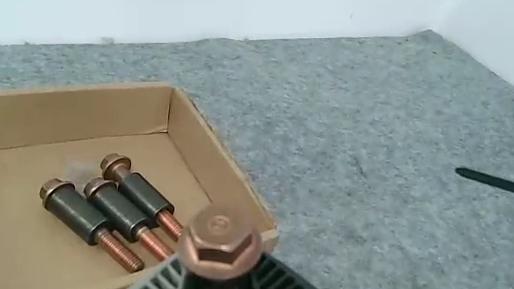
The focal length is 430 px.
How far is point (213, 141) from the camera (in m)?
0.289
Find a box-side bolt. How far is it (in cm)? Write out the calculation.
Pixel: (61, 198)
Edges: (81, 238), (103, 216)
Size in the image = sqrt((103 - 81)^2 + (238 - 216)^2) = 31 px
Actual size: about 1.7 cm
Distance from the camera = focal length * actual size / size in the image = 430 * 1.7 / 31 = 23.6 cm
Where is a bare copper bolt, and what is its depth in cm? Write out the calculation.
Pixel: (115, 164)
Edges: (136, 204), (152, 185)
Size in the image = sqrt((152 - 136)^2 + (204 - 185)^2) = 25 px
Actual size: about 1.6 cm
Distance from the camera = focal length * actual size / size in the image = 430 * 1.6 / 25 = 27.5 cm
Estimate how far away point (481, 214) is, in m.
0.367
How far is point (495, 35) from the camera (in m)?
0.635
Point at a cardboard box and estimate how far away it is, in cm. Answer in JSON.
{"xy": [30, 282], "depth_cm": 22.3}
